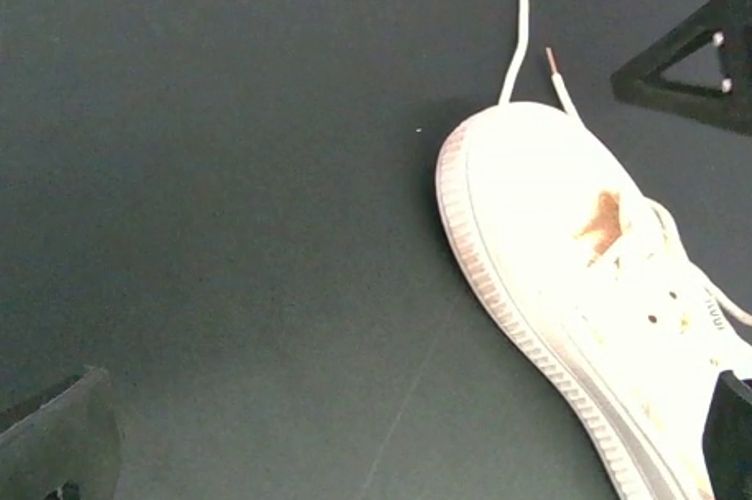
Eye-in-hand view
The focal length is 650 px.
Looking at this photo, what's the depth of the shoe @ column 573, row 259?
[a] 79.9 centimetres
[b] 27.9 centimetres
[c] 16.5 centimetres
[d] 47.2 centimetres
b
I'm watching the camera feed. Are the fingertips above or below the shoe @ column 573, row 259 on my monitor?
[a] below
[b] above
a
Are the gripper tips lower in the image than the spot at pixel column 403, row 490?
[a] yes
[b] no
b
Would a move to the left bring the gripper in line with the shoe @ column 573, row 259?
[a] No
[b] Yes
a
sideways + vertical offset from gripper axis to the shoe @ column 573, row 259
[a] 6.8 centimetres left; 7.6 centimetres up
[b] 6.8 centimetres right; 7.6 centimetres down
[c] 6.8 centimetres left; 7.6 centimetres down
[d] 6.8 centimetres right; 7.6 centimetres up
b
